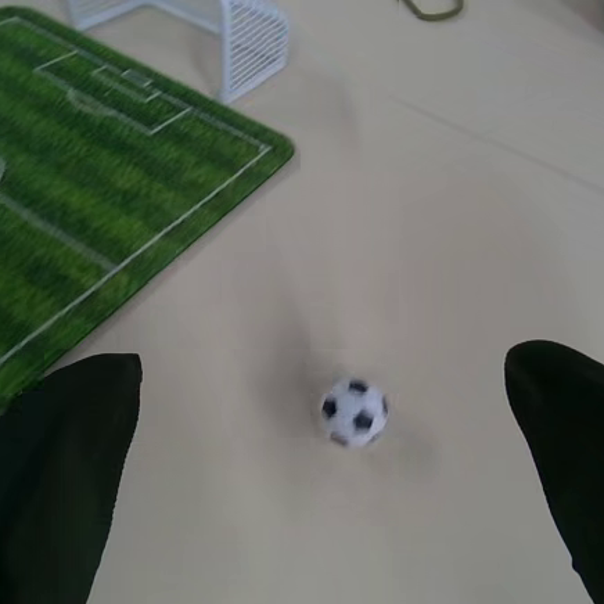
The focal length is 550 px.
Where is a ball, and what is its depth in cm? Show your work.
Position in the image: (352, 409)
Edges: (355, 378), (355, 446)
Size in pixels = 446 - 378 = 68 px
Real size ~ 2.2 cm
Distance from the camera = focal length * real size / size in pixels = 550 * 2.2 / 68 = 17.8 cm
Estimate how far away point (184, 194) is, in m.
0.243
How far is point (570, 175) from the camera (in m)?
0.309
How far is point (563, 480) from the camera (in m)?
0.083
